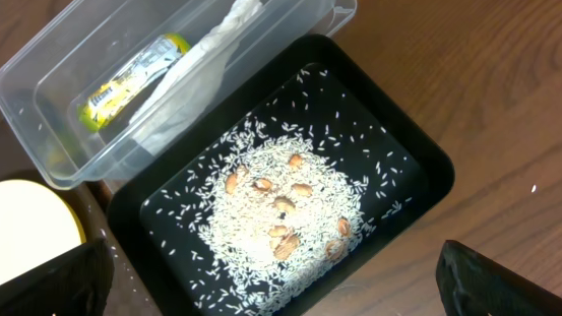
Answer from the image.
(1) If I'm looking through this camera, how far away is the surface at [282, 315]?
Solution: Approx. 30.2 cm
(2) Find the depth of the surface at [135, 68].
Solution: Approx. 33.2 cm
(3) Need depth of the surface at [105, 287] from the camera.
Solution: Approx. 9.2 cm
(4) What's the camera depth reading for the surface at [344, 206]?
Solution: Approx. 31.0 cm
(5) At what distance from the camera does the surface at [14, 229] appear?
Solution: Approx. 35.4 cm
